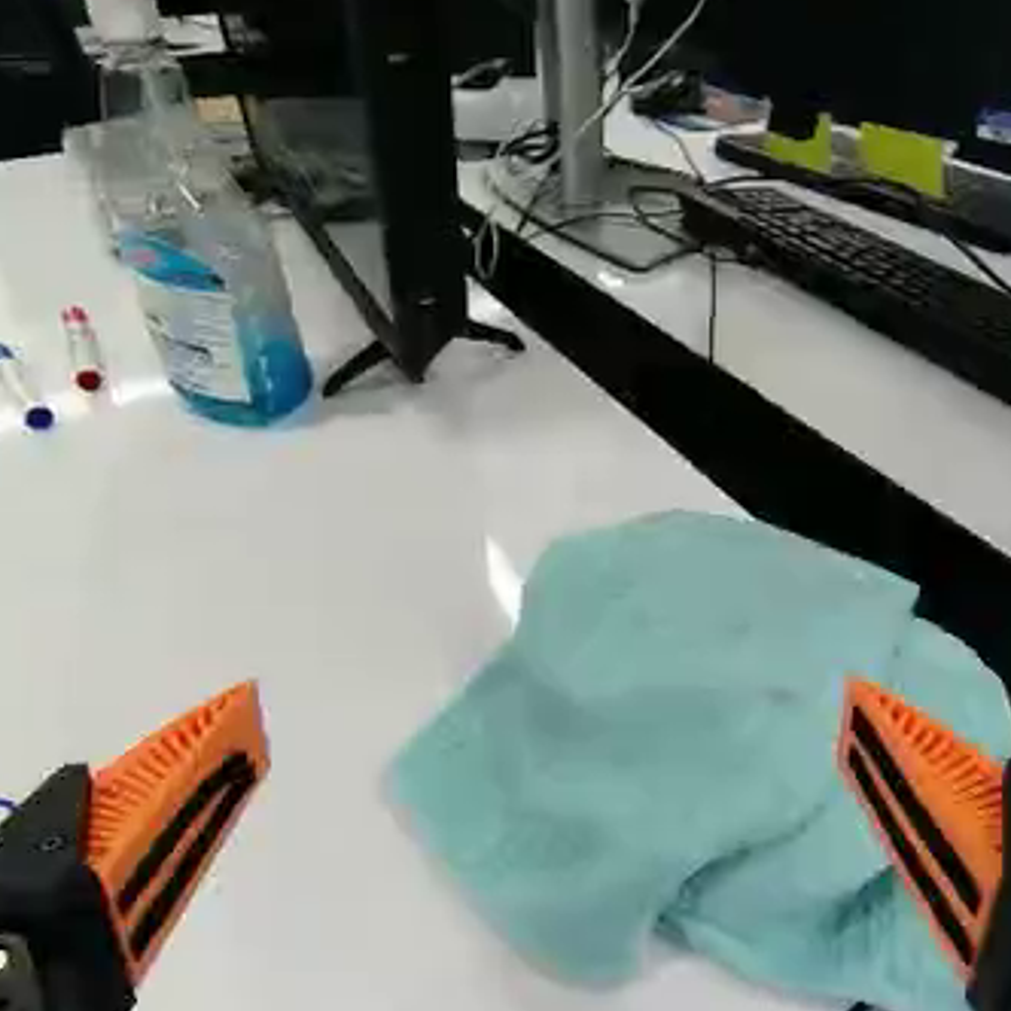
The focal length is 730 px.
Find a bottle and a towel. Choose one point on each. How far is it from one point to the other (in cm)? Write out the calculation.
Bottle: at (214, 296), depth ≈ 42.1 cm
Towel: at (625, 784), depth ≈ 25.4 cm
Difference in the image plane ≈ 31.4 cm
Depth difference = 42.1 − 25.4 = 16.7 cm
Total distance = √(difference in the image plane² + depth difference²) = √(31.4² + 16.7²) = 35.6 cm
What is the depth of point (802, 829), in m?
0.234
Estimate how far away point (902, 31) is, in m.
0.490
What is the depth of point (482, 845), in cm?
26.6
